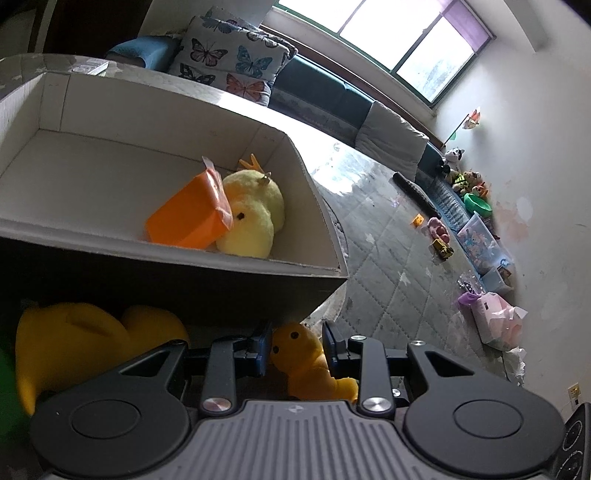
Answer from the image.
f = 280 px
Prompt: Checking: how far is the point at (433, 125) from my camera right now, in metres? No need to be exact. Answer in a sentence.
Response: In this image, the depth of the point at (433, 125) is roughly 2.43 m.

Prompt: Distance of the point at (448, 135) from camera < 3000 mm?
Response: Yes

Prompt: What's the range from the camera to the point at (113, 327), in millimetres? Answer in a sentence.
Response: The distance from the camera to the point at (113, 327) is 97 mm.

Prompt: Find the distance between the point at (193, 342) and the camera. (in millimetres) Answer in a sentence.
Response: The z-distance from the camera to the point at (193, 342) is 158 mm.

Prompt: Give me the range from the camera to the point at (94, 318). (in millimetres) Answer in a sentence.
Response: From where the picture was taken, the point at (94, 318) is about 92 mm away.

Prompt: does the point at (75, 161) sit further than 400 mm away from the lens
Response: No

